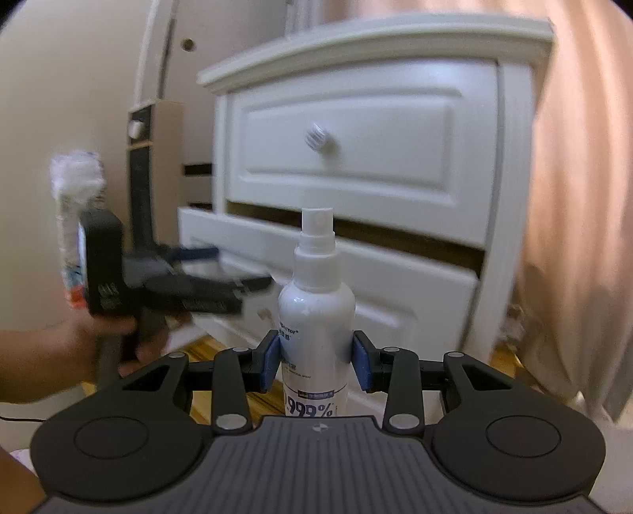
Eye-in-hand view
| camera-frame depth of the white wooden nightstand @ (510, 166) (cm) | 21 |
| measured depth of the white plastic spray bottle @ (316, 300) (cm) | 11 |
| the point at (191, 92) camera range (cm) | 68 |
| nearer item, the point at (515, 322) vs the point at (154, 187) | point at (154, 187) |
